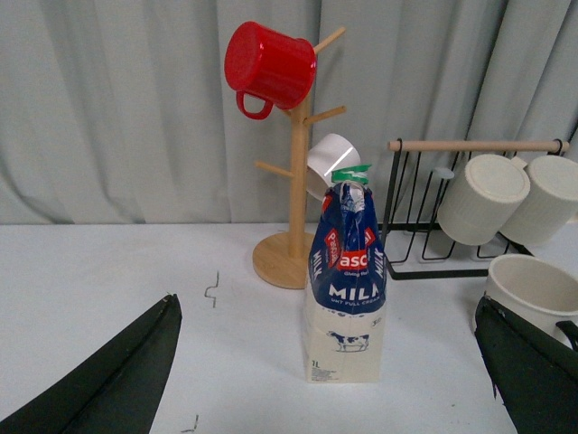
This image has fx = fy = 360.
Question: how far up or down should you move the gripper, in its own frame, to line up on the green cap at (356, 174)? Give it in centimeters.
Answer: down by 4.3cm

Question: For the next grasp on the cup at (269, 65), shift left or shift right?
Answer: left

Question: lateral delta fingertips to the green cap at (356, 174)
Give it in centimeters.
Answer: right by 4.6cm

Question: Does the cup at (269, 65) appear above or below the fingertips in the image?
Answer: above

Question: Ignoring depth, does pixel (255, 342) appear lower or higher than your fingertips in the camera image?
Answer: lower

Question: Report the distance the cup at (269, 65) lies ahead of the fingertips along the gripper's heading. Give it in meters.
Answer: 0.291m

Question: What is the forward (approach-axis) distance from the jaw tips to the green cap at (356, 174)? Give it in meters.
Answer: 0.195m

